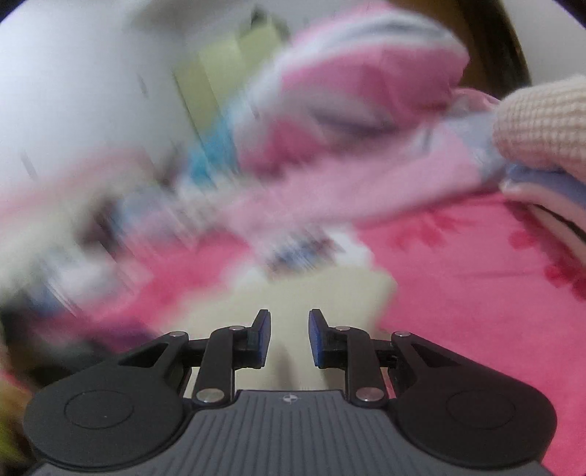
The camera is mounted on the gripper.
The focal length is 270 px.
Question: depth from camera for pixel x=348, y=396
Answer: It's about 2.3 inches away.

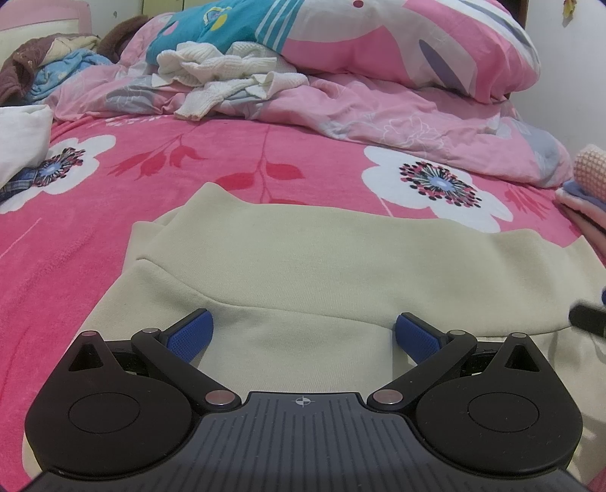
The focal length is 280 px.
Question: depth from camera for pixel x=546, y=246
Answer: It's about 6.3 inches away.

